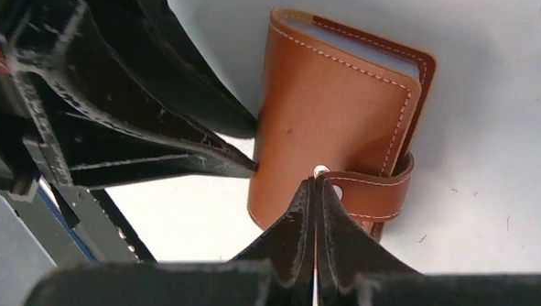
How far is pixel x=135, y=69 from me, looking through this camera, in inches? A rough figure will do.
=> 6 inches
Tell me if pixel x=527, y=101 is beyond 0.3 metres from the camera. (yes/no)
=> no
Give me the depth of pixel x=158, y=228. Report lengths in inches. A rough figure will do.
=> 12 inches
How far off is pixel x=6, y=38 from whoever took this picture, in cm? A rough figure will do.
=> 9 centimetres
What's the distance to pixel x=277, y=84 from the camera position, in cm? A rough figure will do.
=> 16 centimetres
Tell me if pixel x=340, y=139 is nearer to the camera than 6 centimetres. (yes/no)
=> no
